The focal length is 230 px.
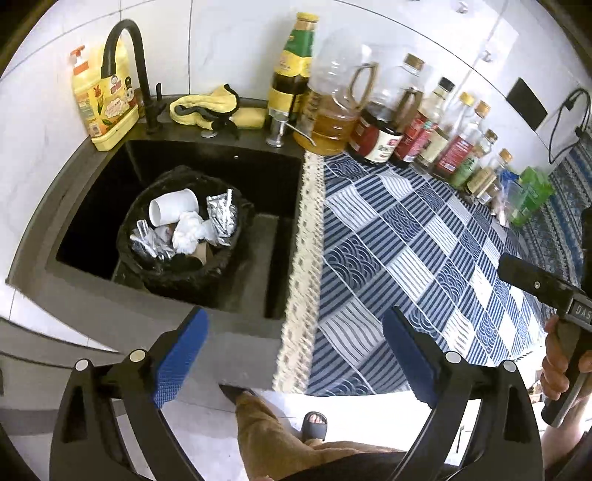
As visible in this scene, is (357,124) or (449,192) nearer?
(357,124)

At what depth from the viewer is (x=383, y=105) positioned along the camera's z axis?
364mm

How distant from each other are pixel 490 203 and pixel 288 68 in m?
0.691

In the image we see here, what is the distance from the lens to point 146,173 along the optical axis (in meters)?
0.445

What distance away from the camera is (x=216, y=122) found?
1.313ft

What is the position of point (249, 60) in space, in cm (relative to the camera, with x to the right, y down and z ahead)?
(-9.9, -38.7, 35.2)

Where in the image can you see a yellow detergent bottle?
[100, 107]

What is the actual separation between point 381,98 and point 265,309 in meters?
0.483

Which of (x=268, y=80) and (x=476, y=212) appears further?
(x=476, y=212)

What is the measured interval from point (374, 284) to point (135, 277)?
47.9 centimetres

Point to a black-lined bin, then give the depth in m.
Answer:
[185,266], 0.341 m

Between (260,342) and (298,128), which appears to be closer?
(260,342)

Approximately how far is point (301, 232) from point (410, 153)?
0.329 m

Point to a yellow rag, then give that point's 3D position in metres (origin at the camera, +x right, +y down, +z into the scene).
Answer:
[218, 107], at (-0.161, -0.286, 0.387)

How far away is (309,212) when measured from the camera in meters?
0.351

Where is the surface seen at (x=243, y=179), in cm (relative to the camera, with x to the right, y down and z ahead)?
(-11.5, -14.4, 46.3)

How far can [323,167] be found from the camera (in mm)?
416

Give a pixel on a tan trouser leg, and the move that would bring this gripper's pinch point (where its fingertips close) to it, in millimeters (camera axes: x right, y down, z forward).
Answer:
[274,433], offset (-66, 496, 358)

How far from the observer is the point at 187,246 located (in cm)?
39.1

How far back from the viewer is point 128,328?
0.712ft

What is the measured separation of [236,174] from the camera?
45.1 cm

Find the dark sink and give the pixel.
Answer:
[93,222]

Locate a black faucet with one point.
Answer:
(140, 61)
